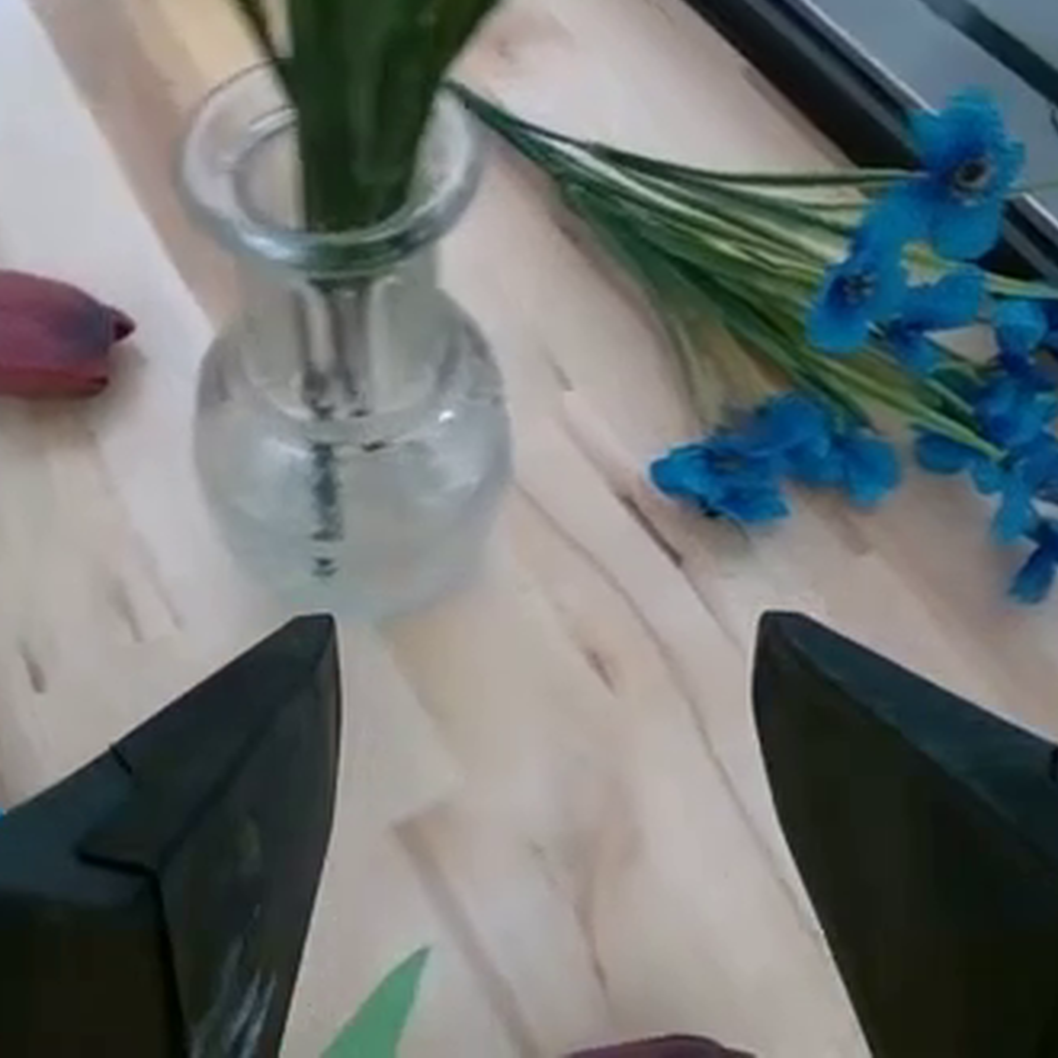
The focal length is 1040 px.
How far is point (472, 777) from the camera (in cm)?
25.3
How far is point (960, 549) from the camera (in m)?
0.290
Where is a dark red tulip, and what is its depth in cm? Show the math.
Location: (36, 331)
Edge pixels: (25, 396), (53, 281)
Size in the image = √((53 - 25)² + (396 - 281)²) = 118 px
True size ≈ 3.4 cm
Depth = focal length · true size / size in the image = 1040 · 3.4 / 118 = 30.0 cm
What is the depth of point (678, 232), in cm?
31.8
